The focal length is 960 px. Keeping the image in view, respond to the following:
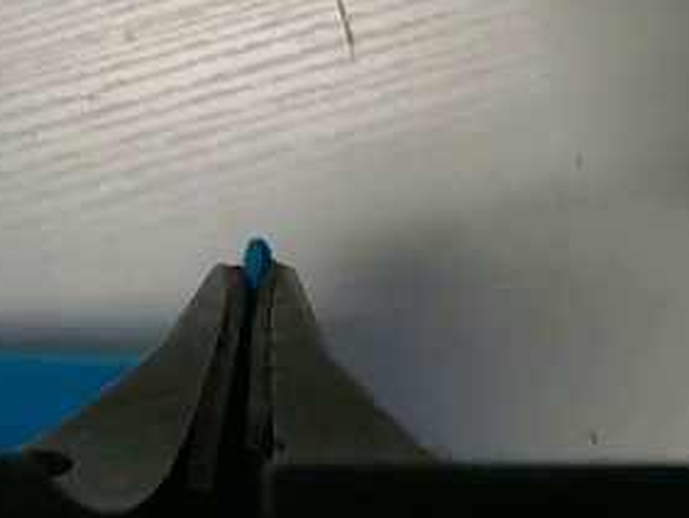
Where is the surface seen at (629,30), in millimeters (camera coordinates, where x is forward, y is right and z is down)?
(222, 66, -53)

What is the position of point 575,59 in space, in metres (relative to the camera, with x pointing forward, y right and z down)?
(0.223, 0.054, -0.046)

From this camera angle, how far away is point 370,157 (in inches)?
8.89

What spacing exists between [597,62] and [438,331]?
7.3 centimetres

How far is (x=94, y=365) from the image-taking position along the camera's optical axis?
0.23 meters

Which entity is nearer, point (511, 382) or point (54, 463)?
point (54, 463)

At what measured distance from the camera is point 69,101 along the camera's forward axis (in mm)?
224

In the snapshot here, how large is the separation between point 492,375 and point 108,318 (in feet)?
0.30

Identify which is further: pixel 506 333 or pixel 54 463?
pixel 506 333

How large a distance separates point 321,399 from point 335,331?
0.14 meters

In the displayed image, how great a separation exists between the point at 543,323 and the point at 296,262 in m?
0.06

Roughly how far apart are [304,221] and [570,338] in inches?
2.70

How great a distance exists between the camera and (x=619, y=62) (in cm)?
22.3

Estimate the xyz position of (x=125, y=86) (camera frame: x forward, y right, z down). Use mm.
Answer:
(224, -52, -41)

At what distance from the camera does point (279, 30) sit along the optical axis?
22.2cm

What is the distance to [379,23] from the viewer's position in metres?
0.22

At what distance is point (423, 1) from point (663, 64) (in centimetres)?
5.7

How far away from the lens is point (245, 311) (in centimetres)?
12.3

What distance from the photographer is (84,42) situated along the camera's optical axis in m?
0.22

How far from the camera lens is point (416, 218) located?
227 mm
